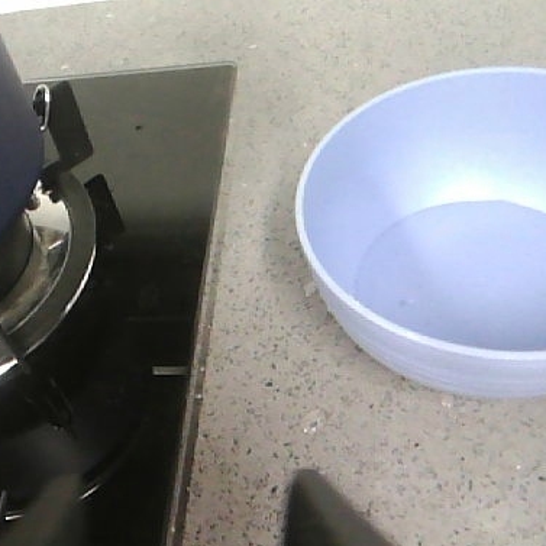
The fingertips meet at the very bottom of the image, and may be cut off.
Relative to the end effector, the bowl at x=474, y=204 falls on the right.
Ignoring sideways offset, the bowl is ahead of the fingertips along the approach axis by 24 cm.
